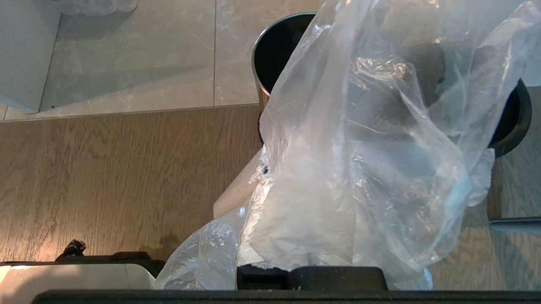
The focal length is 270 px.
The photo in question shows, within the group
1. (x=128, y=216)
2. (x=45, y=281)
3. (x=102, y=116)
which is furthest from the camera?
(x=102, y=116)

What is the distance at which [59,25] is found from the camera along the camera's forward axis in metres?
0.885

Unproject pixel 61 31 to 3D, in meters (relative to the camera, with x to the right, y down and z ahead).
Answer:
(-0.679, -0.399, 0.878)

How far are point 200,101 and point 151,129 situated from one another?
160 millimetres

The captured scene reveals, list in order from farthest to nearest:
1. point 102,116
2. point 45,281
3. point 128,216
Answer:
1. point 102,116
2. point 128,216
3. point 45,281

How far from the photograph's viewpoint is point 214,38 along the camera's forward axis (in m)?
0.850

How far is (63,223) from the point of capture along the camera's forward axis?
699 millimetres

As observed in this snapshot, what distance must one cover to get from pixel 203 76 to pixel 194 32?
0.169 meters

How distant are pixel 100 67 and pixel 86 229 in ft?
1.587

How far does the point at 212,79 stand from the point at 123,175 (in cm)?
36.5

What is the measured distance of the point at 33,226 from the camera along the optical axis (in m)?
0.700

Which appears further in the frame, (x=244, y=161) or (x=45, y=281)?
(x=244, y=161)

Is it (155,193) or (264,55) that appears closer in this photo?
(264,55)

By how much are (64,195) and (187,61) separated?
1.650 feet

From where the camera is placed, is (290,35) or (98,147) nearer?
(290,35)

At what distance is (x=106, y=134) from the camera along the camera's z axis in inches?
30.14

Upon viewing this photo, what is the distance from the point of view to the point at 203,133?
75.6 cm

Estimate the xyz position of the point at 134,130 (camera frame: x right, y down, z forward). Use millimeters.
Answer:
(-383, -66, 766)

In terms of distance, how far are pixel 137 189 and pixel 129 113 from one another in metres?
0.227

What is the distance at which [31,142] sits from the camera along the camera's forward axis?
76.6 centimetres

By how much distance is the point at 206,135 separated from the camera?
754mm

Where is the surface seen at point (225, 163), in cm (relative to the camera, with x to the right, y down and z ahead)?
(-12.0, 2.5, 72.9)

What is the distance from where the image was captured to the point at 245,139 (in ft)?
2.448
